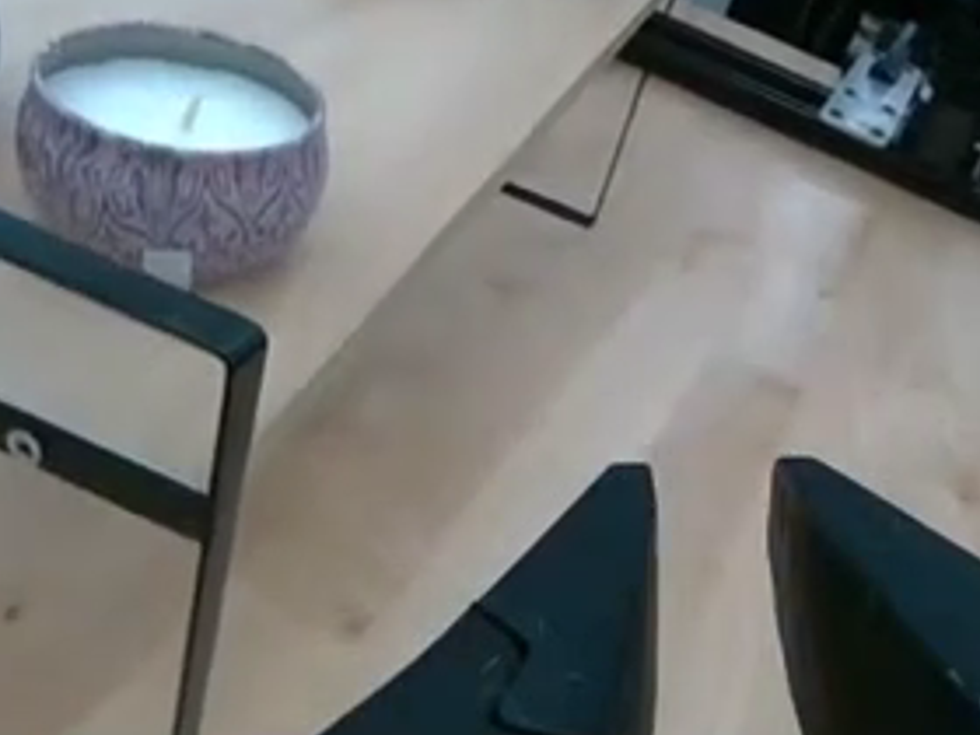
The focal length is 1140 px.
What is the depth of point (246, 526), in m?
0.378
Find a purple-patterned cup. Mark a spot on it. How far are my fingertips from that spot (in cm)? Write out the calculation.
Where the fingertips would meet: at (702, 500), depth ≈ 11.0 cm
Purple-patterned cup: at (173, 145), depth ≈ 21.3 cm
Ahead = object depth - fingertip depth = 21.3 - 11.0 = 10.3 cm
Right of the fingertips ≈ -9.0 cm
Down from the fingertips ≈ -4.9 cm
Straight-line distance = √(ahead² + right² + down²) = √(10.3² + (-9.0)² + (-4.9)²) = 14.5 cm
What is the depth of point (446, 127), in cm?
33.2
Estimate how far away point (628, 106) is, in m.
0.745
